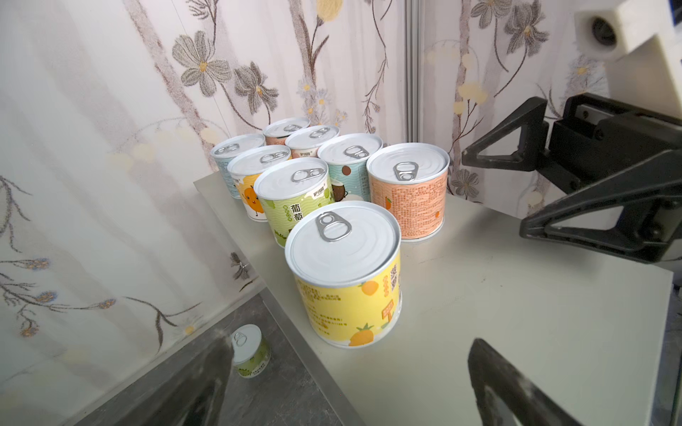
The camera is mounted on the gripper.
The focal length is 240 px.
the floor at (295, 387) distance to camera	46 centimetres
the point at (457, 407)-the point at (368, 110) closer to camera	the point at (457, 407)
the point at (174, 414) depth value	7 centimetres
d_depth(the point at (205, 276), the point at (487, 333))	44 centimetres
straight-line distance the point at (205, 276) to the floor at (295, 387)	34 centimetres
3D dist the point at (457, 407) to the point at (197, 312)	68 centimetres
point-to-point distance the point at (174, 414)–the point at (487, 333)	16 centimetres
